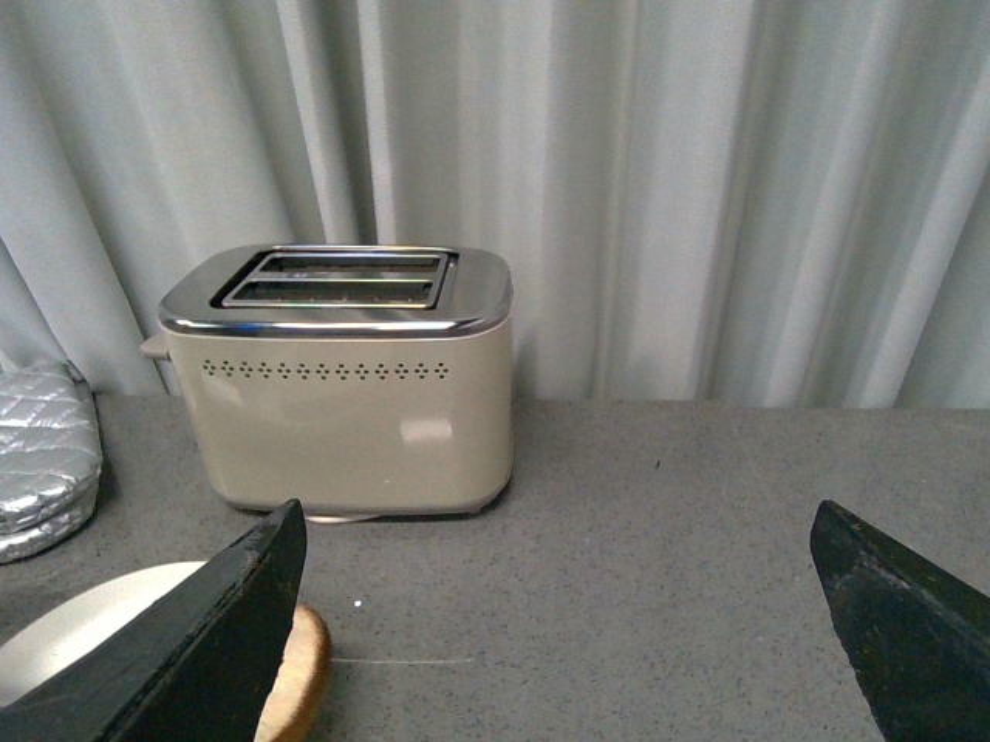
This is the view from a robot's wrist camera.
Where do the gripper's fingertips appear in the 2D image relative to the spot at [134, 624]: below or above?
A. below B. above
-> B
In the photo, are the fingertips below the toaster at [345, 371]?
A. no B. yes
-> B
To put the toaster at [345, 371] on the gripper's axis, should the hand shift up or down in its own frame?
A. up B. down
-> B
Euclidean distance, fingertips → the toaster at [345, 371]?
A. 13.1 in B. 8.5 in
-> A
